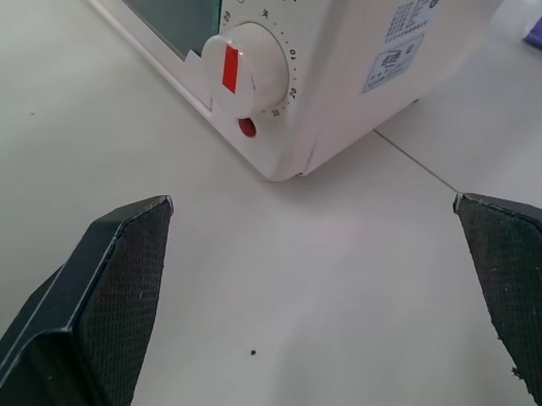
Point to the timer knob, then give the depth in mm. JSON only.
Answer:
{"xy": [243, 65], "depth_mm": 166}

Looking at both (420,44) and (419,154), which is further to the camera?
(419,154)

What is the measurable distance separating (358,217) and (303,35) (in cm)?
11.6

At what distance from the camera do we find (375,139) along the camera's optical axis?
0.921 ft

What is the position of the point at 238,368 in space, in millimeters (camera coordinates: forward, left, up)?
(175, 14, -70)

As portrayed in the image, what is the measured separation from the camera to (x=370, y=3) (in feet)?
0.490

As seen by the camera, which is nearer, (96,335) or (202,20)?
(96,335)

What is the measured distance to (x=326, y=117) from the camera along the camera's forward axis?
196 millimetres

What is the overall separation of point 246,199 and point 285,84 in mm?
79

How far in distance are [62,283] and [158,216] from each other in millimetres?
33

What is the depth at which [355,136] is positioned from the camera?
23.8 cm

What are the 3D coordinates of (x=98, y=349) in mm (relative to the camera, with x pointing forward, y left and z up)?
(62, 26, -23)

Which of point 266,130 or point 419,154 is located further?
point 419,154

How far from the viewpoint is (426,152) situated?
28.4 cm

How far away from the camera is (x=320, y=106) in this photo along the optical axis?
0.184 m

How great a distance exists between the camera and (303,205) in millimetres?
237

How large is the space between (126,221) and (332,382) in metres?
0.136

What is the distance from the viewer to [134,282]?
76 millimetres
